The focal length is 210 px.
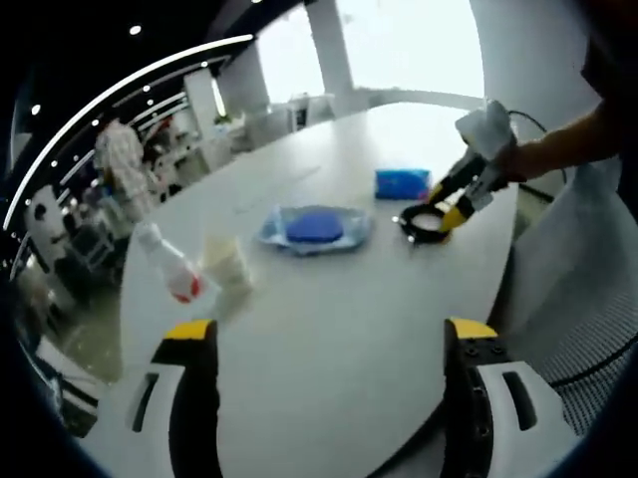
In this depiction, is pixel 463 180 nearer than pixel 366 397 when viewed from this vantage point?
No

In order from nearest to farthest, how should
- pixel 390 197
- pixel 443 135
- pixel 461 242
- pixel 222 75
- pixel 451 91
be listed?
pixel 461 242 → pixel 390 197 → pixel 443 135 → pixel 451 91 → pixel 222 75

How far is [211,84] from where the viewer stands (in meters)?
3.695

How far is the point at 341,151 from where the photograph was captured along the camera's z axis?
74.8 cm

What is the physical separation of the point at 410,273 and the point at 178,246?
560 mm

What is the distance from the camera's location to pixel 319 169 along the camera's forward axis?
25.51 inches

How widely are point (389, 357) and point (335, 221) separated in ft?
0.866

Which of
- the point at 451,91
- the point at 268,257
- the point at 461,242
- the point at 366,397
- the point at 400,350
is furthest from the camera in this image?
the point at 451,91

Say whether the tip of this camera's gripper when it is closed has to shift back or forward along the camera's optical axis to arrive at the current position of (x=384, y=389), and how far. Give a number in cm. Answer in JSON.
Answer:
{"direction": "forward", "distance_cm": 5.7}

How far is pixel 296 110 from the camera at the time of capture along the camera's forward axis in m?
2.296

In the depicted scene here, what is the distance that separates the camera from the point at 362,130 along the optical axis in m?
0.953

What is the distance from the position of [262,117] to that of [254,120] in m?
0.086

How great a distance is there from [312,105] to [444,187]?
7.374 feet

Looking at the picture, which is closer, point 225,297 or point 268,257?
point 225,297

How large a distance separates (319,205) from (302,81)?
11.615ft

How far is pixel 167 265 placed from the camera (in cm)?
21.4

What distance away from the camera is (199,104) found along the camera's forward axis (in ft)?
12.258

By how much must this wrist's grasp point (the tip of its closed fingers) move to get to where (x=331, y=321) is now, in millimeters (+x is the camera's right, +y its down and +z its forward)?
(8, 63, 140)

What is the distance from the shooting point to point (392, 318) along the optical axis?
0.820 ft

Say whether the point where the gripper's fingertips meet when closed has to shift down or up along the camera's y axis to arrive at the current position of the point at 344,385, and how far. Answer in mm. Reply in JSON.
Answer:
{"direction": "down", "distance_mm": 120}

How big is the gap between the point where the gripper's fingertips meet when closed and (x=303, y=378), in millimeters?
148

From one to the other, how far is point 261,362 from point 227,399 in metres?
0.075

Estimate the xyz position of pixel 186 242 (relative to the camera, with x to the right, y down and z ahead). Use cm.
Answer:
(-38.0, 2.0, 48.3)

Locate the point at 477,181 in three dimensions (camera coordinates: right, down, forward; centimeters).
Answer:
(21.2, -7.6, 23.8)

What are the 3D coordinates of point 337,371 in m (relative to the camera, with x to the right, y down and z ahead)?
(0.012, 0.159, 0.209)

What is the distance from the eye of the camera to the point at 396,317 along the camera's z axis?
24.9 cm

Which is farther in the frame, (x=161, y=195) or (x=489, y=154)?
(x=161, y=195)
